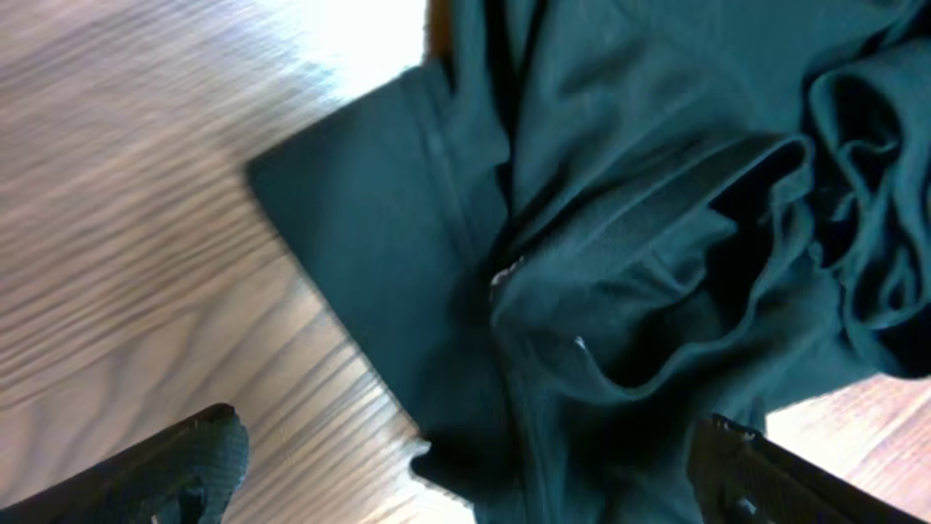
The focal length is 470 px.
left/right + up/down from the gripper axis to the dark fabric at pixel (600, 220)
Report lengths in inches. Roughly is fine. Say it as you would aloud.
Right two inches, then up zero inches
Along the gripper's pointing direction, how far is the fingertip plane from the dark fabric? Report lengths in inches. Roughly is fine. Say it as you would aloud.
Three inches
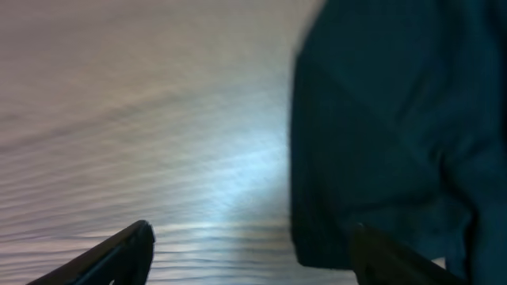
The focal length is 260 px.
Along the gripper's pointing direction, how far is the fingertip plane from the black cloth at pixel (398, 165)? Report lengths in inches. Roughly is fine. Say it as you would aloud.
Four inches
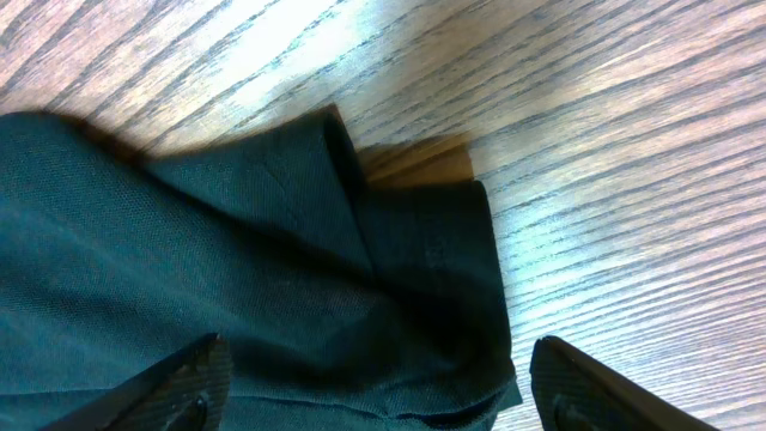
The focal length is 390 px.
Along the gripper's pointing direction, how far is the fingertip plane from the dark fabric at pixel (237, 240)? Report lengths in inches. Roughly is fine. Say it as you would aloud.
Two inches
